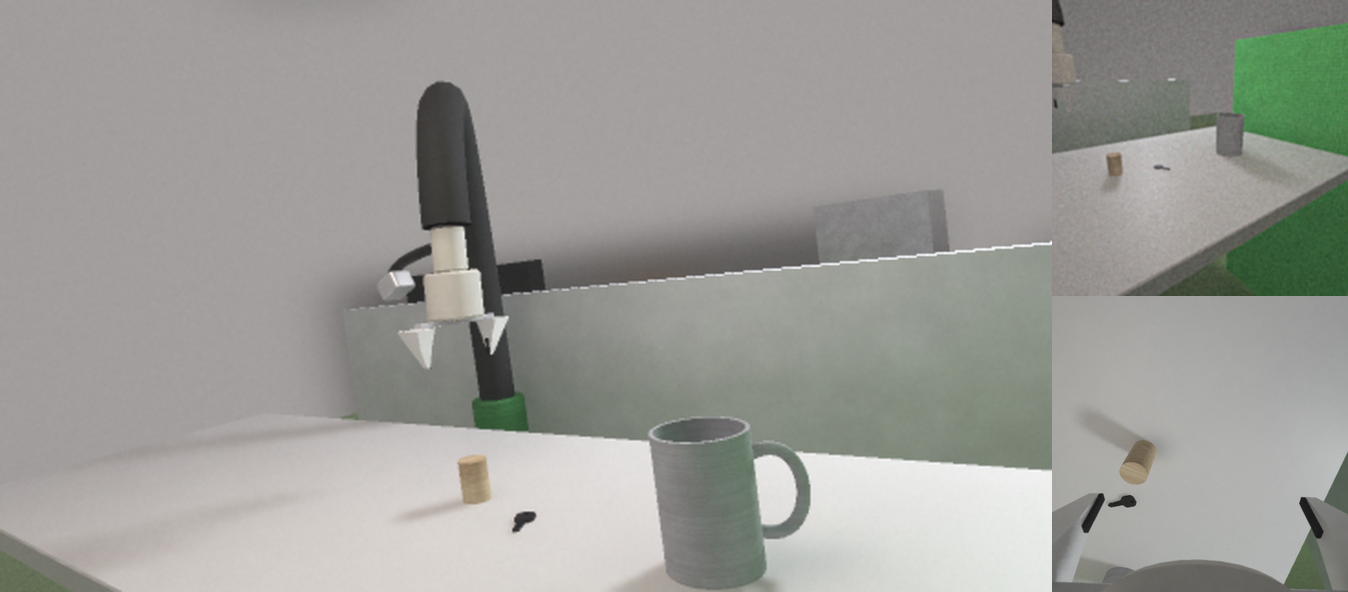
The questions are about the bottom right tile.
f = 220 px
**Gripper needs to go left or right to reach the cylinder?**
left

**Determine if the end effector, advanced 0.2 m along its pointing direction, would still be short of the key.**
no

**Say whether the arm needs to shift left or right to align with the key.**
left

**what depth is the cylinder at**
0.228 m

